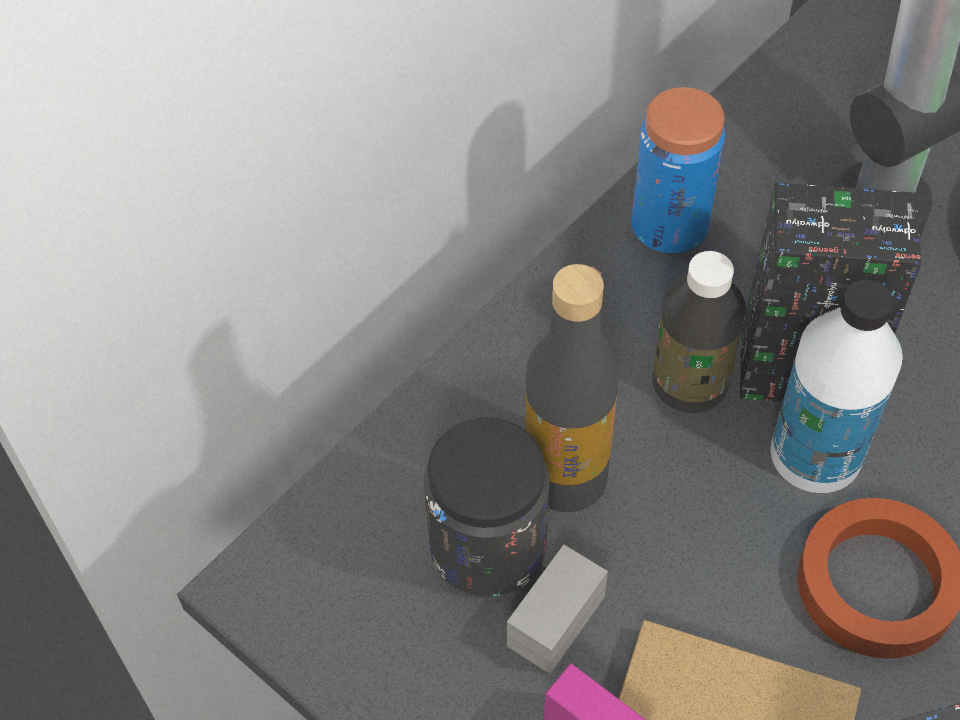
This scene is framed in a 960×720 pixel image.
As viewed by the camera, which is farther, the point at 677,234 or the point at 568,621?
the point at 677,234

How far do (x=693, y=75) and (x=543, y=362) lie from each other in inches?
30.37

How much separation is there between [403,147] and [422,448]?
273 mm

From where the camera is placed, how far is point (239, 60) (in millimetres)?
991

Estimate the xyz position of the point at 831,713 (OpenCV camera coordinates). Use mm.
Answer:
(225, 226, 954)

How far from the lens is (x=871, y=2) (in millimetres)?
1341

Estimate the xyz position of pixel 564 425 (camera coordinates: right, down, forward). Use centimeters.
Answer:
(5.4, 4.2, 96.3)

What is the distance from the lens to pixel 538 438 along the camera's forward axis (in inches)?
39.11

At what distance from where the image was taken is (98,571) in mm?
1222

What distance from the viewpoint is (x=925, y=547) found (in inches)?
40.26

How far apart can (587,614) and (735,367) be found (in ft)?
0.785

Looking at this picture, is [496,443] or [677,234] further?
[677,234]

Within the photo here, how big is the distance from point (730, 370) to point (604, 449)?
0.132 meters

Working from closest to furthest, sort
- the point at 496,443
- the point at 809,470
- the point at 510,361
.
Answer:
1. the point at 496,443
2. the point at 809,470
3. the point at 510,361

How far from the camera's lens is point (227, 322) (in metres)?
1.162

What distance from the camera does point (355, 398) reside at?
4.641 feet

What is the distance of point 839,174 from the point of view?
3.903ft
